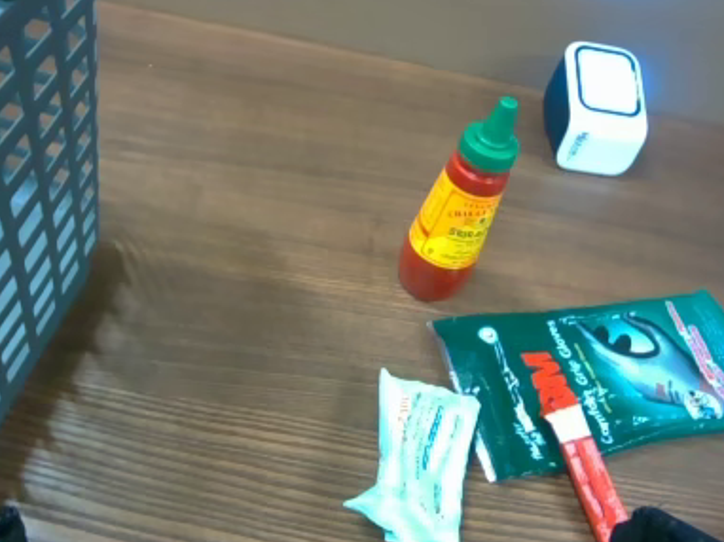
| the yellow label at pixel x=452, y=224 width estimate | 54 mm. |
| lens-to-yellow label at pixel x=452, y=224 distance | 462 mm. |
| measured depth of the green pouch | 506 mm. |
